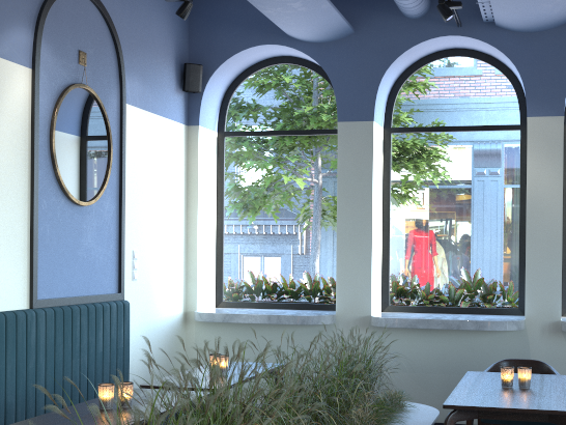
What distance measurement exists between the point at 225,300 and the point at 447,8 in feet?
11.6

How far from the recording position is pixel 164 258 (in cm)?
794

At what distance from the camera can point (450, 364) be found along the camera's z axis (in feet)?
25.2

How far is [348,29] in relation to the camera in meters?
7.92

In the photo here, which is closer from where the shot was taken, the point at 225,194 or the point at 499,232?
the point at 499,232

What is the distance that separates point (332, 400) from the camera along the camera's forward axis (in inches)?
190

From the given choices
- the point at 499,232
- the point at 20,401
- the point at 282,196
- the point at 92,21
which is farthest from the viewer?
the point at 282,196

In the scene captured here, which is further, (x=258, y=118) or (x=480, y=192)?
(x=258, y=118)

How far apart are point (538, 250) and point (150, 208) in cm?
323

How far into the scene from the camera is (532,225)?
298 inches

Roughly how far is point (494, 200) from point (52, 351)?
4.13 m

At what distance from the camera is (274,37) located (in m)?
8.28

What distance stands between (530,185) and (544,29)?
128cm

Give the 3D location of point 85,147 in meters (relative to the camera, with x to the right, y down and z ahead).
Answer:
(-1.40, -0.46, 6.62)

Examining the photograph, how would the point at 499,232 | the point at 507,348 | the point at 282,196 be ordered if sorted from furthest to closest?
the point at 282,196 > the point at 499,232 > the point at 507,348

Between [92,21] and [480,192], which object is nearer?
[92,21]

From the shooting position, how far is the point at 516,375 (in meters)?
5.79

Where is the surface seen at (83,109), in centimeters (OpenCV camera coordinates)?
(-141, -72, 659)

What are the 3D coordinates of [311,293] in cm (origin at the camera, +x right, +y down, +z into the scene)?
(27, 76, 858)

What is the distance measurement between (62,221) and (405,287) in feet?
11.0

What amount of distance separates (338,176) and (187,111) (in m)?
1.54

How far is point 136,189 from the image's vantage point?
7.43 meters

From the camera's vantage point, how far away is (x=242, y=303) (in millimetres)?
8746
